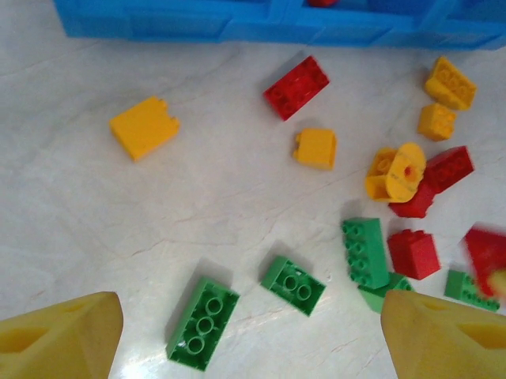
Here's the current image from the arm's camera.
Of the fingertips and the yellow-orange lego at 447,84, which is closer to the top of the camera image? the yellow-orange lego at 447,84
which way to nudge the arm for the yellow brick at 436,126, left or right right
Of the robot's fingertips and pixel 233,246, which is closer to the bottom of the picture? the robot's fingertips
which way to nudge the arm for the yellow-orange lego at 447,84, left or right right
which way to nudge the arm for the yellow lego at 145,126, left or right left
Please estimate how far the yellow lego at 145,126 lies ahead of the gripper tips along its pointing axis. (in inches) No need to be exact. 6
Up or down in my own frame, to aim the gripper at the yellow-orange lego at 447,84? up
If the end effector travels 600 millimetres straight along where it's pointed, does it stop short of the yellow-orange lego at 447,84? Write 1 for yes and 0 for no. 0
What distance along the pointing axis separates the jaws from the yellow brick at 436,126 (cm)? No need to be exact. 26
